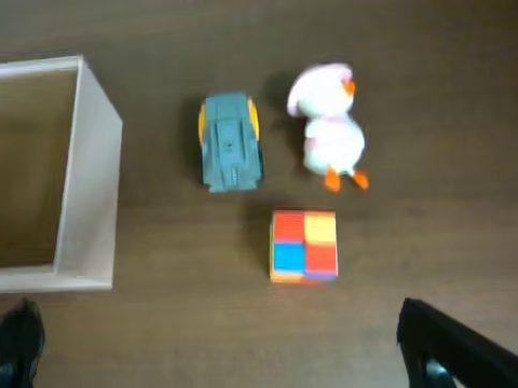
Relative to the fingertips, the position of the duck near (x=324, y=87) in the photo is higher.
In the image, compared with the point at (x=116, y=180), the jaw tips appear lower.
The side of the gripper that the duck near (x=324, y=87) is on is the right.
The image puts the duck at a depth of 32 centimetres.
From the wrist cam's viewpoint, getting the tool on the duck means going up.
